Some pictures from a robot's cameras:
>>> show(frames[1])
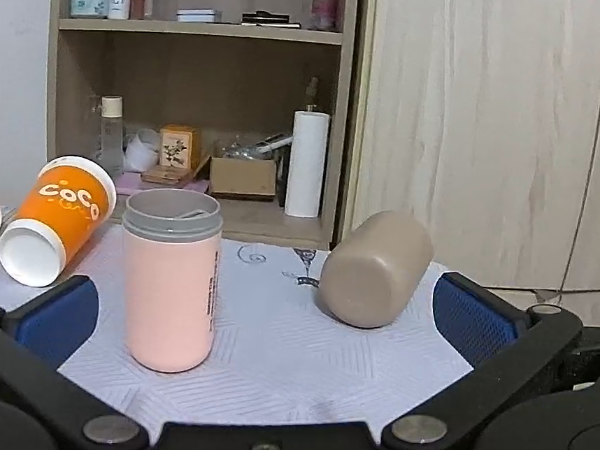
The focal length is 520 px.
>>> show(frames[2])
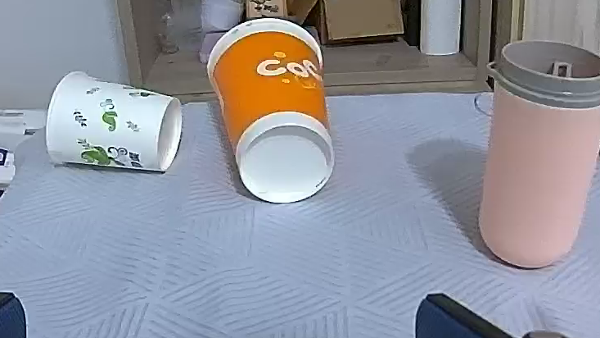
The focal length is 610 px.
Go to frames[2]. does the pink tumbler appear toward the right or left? right
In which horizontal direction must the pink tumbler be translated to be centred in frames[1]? right
